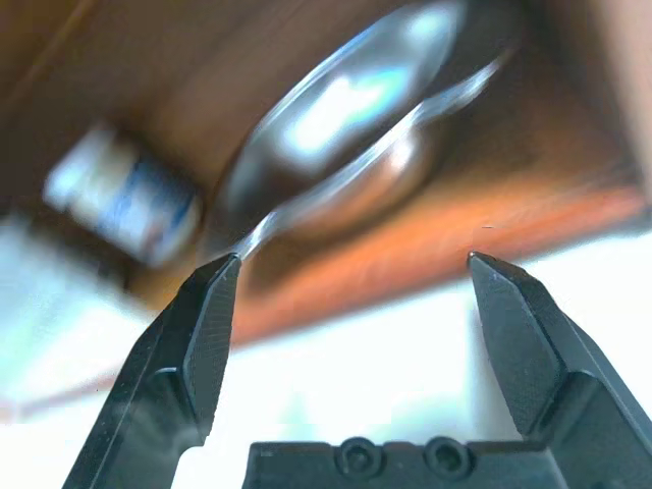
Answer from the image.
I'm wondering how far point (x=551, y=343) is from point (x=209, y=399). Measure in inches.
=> About 2.6 in.
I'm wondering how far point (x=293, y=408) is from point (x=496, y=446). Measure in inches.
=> About 4.3 in.
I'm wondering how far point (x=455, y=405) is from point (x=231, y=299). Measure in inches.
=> About 2.8 in.
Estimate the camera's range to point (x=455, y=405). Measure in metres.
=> Roughly 0.118 m from the viewpoint.
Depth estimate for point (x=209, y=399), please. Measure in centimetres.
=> Roughly 8.2 cm from the viewpoint.
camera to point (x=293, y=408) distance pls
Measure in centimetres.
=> It's roughly 15.7 cm from the lens.
